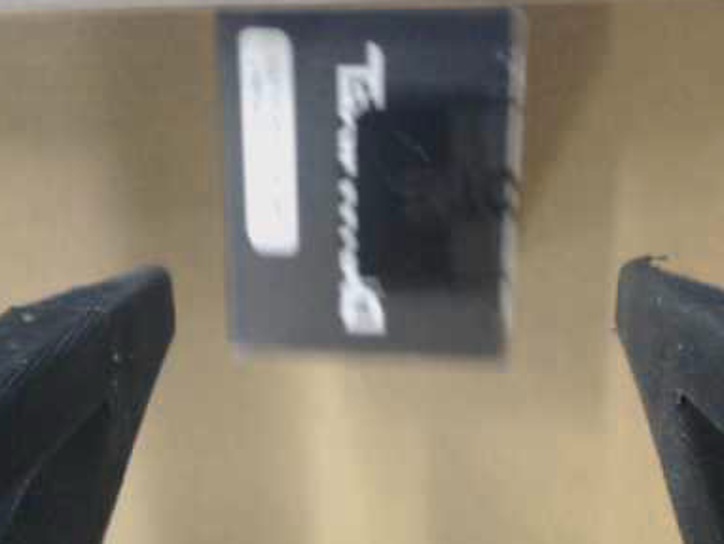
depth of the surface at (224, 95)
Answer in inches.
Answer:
7.7in.
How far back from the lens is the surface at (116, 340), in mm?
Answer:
134mm.
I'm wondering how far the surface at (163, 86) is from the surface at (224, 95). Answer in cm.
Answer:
5.9cm.
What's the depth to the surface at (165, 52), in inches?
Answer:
9.8in.
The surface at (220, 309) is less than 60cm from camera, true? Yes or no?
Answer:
Yes.
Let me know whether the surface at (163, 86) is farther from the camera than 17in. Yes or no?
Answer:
No.
